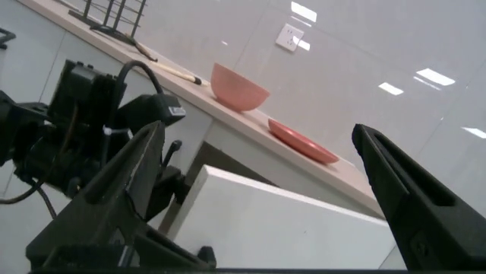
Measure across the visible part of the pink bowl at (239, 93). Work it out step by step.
Real size: about 12.2 cm
Opposite edges: (211, 78), (259, 105)
Size in pixels = sqrt((259 - 211)^2 + (105 - 78)^2) = 55 px
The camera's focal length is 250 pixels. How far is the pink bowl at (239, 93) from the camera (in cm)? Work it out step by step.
Depth = focal length * real size / size in pixels = 250 * 12.2 / 55 = 55.5 cm
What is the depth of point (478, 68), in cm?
85.6
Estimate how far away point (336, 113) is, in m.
0.97
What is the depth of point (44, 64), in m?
0.55
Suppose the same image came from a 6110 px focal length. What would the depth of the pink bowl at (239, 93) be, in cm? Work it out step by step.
Depth = focal length * real size / size in pixels = 6110 * 12.2 / 55 = 1355.3 cm
